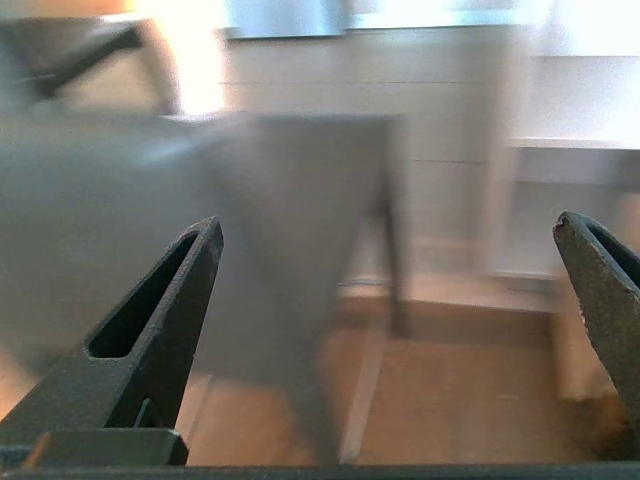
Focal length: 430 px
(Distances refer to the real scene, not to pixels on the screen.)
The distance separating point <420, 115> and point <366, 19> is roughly 1.01 m.
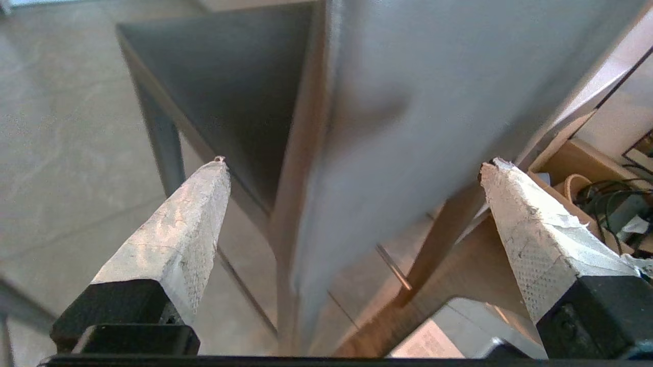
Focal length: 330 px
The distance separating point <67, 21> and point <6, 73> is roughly 0.42 m.
